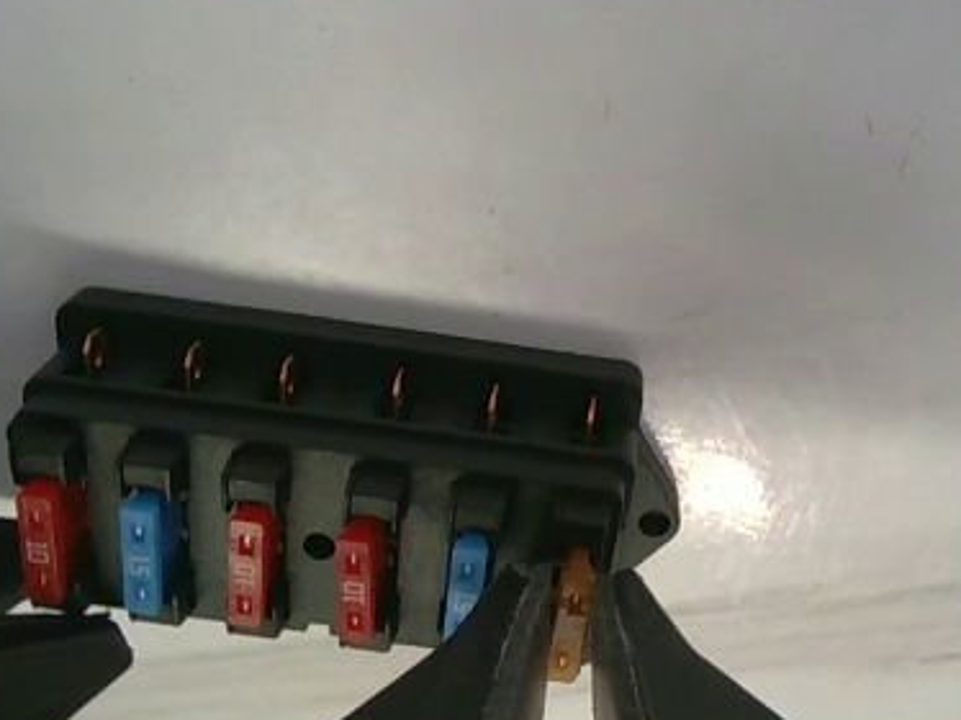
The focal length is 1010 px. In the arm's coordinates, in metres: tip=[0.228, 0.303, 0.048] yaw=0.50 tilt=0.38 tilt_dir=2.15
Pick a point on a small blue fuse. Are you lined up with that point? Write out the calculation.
Small blue fuse: at (150, 518)
Spot straight below the gripper: (549, 589)
Offset right in the picture ≈ -0.057 m
Offset up in the picture ≈ 0.013 m
Picture right, in the arm's axes = (cos(yaw), sin(yaw)) = (cos(0.50), sin(0.50)) = (0.878, 0.479)
Picture up, in the arm's axes = (-sin(yaw), cos(yaw)) = (-0.479, 0.878)
Move = offset right × picture right + offset up × picture up = -0.057 × (0.878, 0.479) + 0.013 × (-0.479, 0.878) = (-0.056, -0.016) m
Target = tip + move = (0.228, 0.303) + (-0.056, -0.016) = (0.172, 0.287) m
Length of the move = √((-0.056)² + (-0.016)²) = 0.058 m
Lined up (within 0.02 m)? 0.058 ≥ 0.02, so no
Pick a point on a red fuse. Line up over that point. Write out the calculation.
Red fuse: at (52, 513)
Spot straight below the gripper: (549, 589)
Offset right in the picture ≈ -0.070 m
Offset up in the picture ≈ 0.014 m
Picture right, in the arm's axes = (cos(yaw), sin(yaw)) = (cos(0.50), sin(0.50)) = (0.878, 0.479)
Picture up, in the arm's axes = (-sin(yaw), cos(yaw)) = (-0.479, 0.878)
Move = offset right × picture right + offset up × picture up = -0.070 × (0.878, 0.479) + 0.014 × (-0.479, 0.878) = (-0.068, -0.021) m
Target = tip + move = (0.228, 0.303) + (-0.068, -0.021) = (0.160, 0.282) m
Length of the move = √((-0.068)² + (-0.021)²) = 0.071 m
Lined up to begin with (within 0.02 m)? 0.071 ≥ 0.02, so no
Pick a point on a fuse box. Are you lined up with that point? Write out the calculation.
Fuse box: at (258, 471)
Spot straight below the gripper: (549, 589)
Offset right in the picture ≈ -0.041 m
Offset up in the picture ≈ 0.019 m
Picture right, in the arm's axes = (cos(yaw), sin(yaw)) = (cos(0.50), sin(0.50)) = (0.878, 0.479)
Picture up, in the arm's axes = (-sin(yaw), cos(yaw)) = (-0.479, 0.878)
Move = offset right × picture right + offset up × picture up = -0.041 × (0.878, 0.479) + 0.019 × (-0.479, 0.878) = (-0.045, -0.003) m
Target = tip + move = (0.228, 0.303) + (-0.045, -0.003) = (0.183, 0.300) m
Length of the move = √((-0.045)² + (-0.003)²) = 0.045 m
Lined up (within 0.02 m)? 0.045 ≥ 0.02, so no
